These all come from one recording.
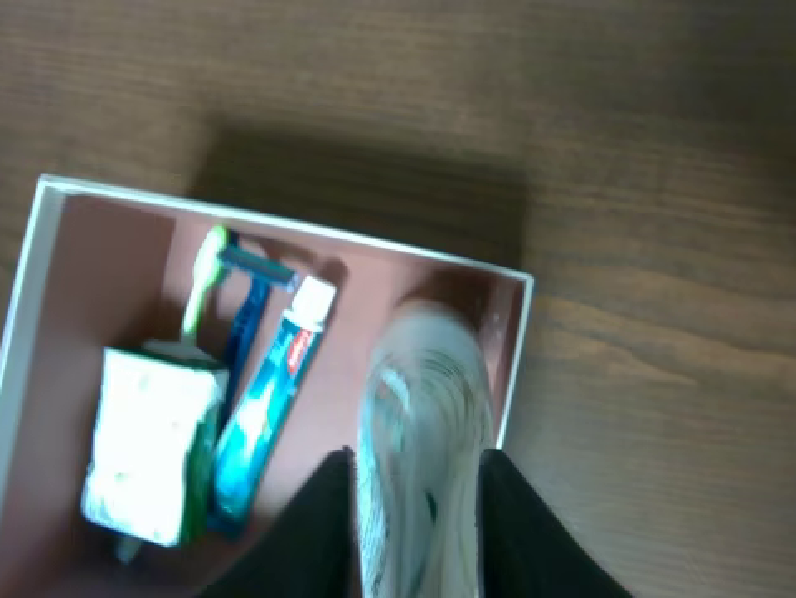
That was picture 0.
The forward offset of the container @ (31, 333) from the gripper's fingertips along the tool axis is eleven centimetres.
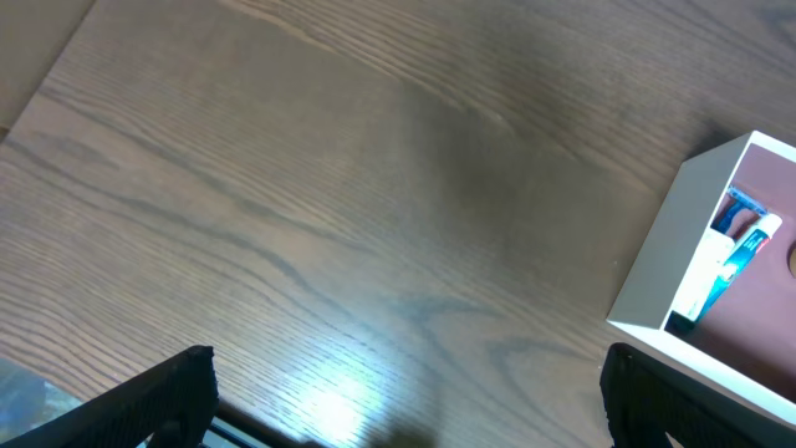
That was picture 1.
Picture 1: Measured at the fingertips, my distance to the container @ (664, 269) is thirty-four centimetres.
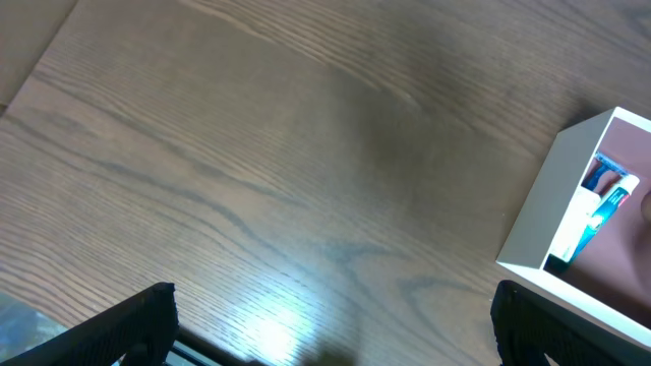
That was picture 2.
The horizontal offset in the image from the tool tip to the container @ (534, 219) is twenty-three centimetres to the right.
